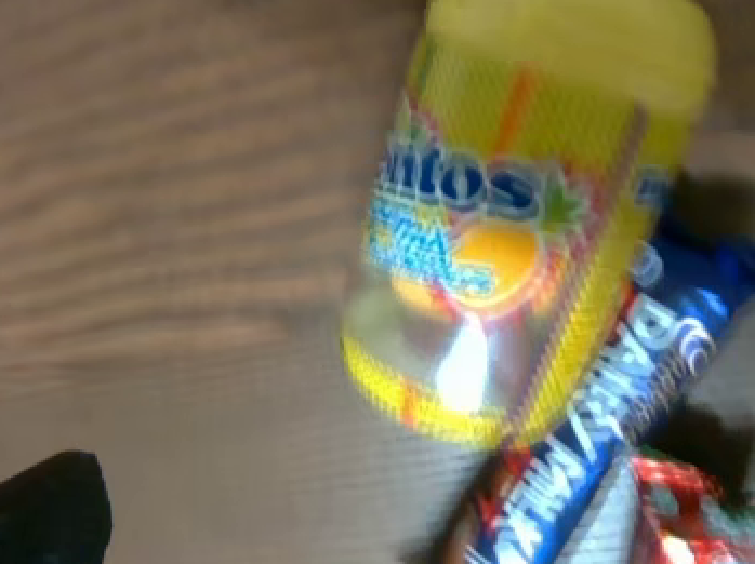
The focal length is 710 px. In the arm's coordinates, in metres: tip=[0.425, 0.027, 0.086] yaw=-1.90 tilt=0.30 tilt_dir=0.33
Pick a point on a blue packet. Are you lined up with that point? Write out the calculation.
Blue packet: pixel (697, 277)
Going straight down, the gripper lands at: (468, 374)
Offset right in the picture ≈ 0.047 m
Offset up in the picture ≈ 0.012 m
Picture right, in the arm's axes = (cos(yaw), sin(yaw)) = (cos(-1.90), sin(-1.90)) = (-0.323, -0.946)
Picture up, in the arm's axes = (-sin(yaw), cos(yaw)) = (0.946, -0.323)
Move = offset right × picture right + offset up × picture up = 0.047 × (-0.323, -0.946) + 0.012 × (0.946, -0.323) = (-0.004, -0.048) m
New position = tip + move = (0.425, 0.027) + (-0.004, -0.048) = (0.421, -0.021) m
Distance to move = √((-0.004)² + (-0.048)²) = 0.048 m
Lined up (within 0.02 m)? 0.048 ≥ 0.02, so no
